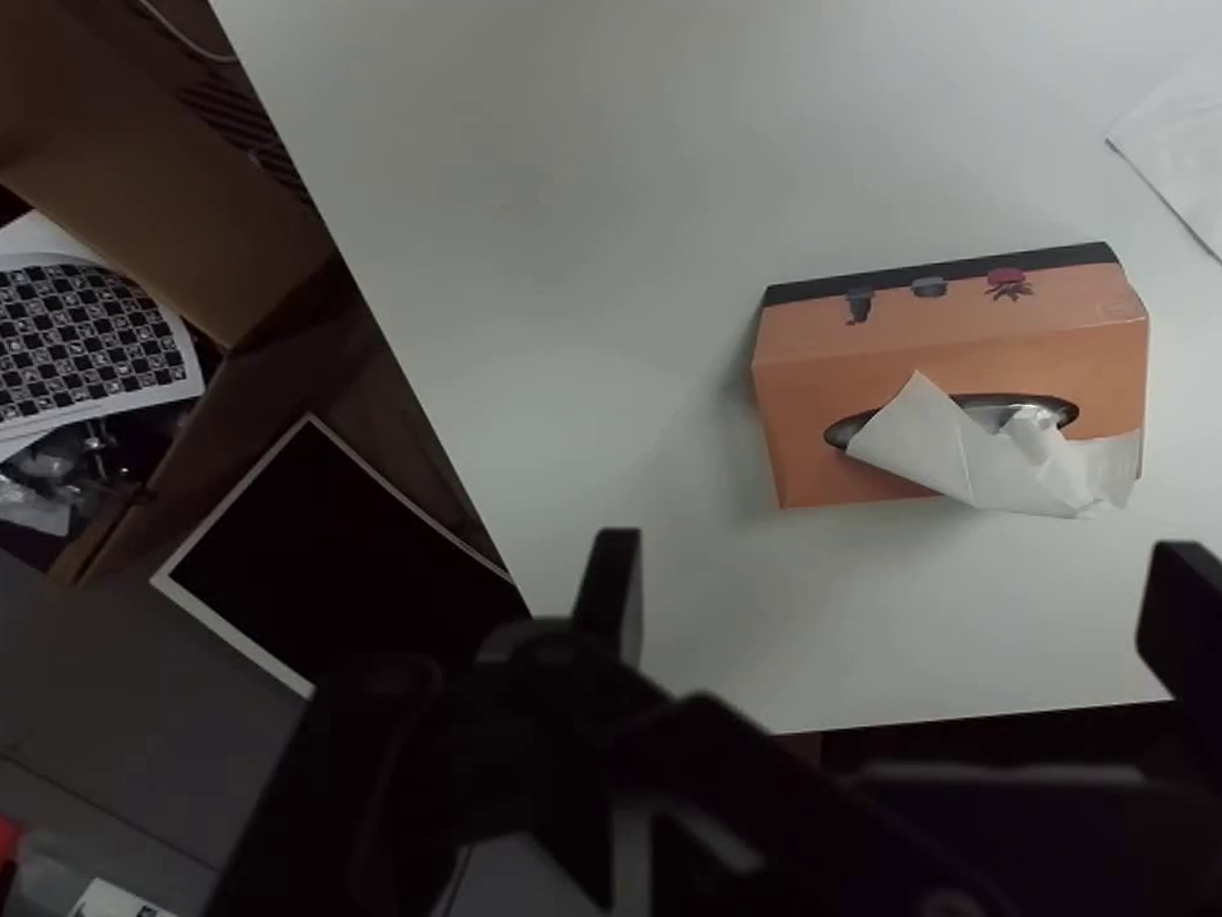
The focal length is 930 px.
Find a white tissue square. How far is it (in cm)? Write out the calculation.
Pixel: (983, 464)
Opposite edges: (853, 423), (1138, 477)
Span in pixels = √((1138 - 853)² + (477 - 423)²) = 290 px
True span ≈ 17.0 cm
Depth = focal length · true span / span in pixels = 930 · 17.0 / 290 = 54.5 cm
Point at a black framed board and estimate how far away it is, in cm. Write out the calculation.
Pixel: (336, 547)
Opposite edges: (273, 675), (414, 504)
Span in pixels = √((414 - 273)² + (675 - 504)²) = 222 px
True span ≈ 38.0 cm
Depth = focal length · true span / span in pixels = 930 · 38.0 / 222 = 159.2 cm
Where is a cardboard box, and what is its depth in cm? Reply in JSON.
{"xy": [155, 167], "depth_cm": 107.5}
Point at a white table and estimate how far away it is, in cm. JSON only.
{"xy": [565, 191], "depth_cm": 66.4}
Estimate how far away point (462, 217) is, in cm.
68.5
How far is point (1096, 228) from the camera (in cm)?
63.4
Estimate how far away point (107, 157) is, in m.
1.028
